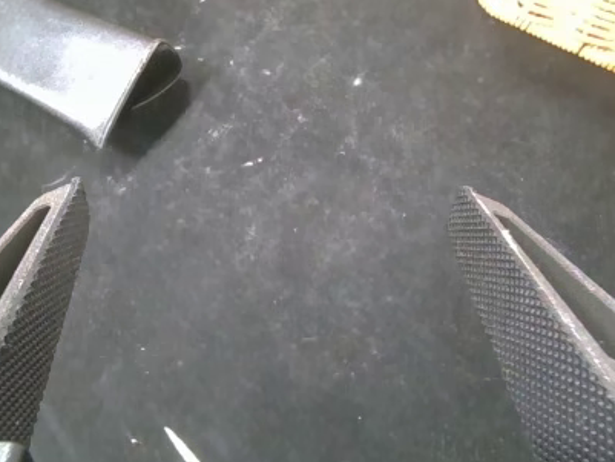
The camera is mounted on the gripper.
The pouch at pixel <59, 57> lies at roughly 276 mm from the camera.
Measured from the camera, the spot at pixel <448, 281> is 238 mm away.
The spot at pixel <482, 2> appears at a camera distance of 284 mm.
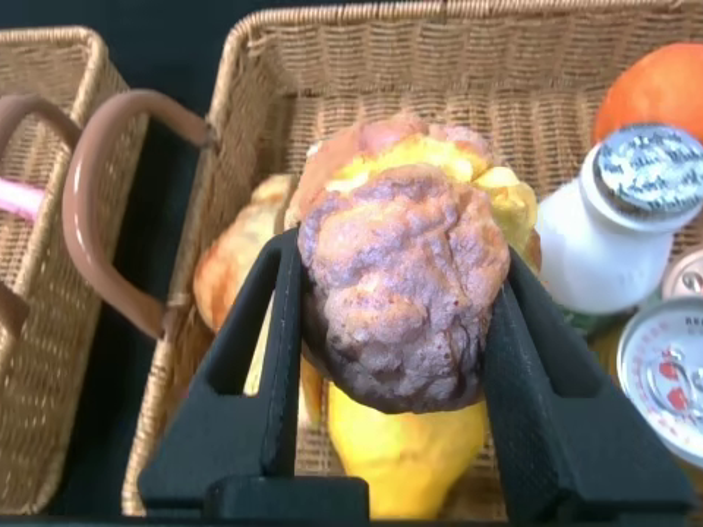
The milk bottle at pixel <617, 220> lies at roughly 138 mm from the camera.
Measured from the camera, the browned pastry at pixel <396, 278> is 93 mm away.
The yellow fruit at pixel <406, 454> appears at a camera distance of 186 mm.
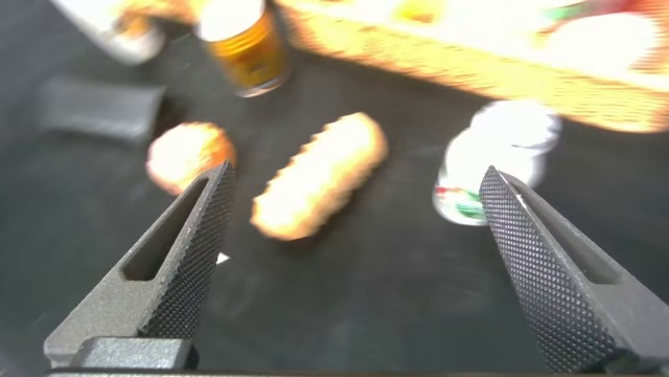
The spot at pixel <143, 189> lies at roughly 396 mm from the camera.
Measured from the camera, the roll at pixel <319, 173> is 323 mm away.
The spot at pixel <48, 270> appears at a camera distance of 380 mm.
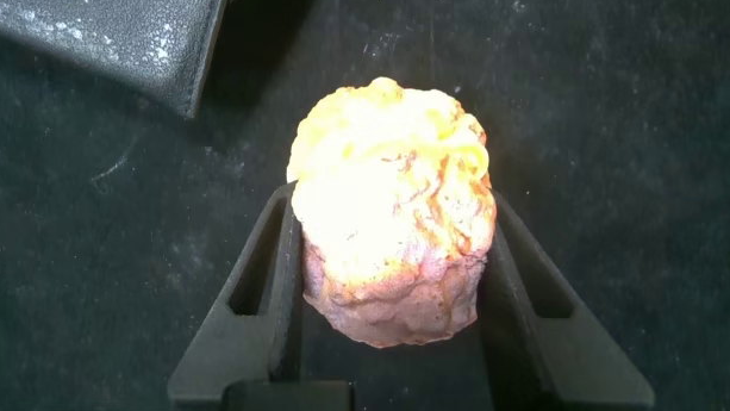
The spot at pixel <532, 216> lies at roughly 142 mm from the camera.
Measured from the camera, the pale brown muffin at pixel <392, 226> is 90 mm away.
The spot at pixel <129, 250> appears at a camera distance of 142 mm.
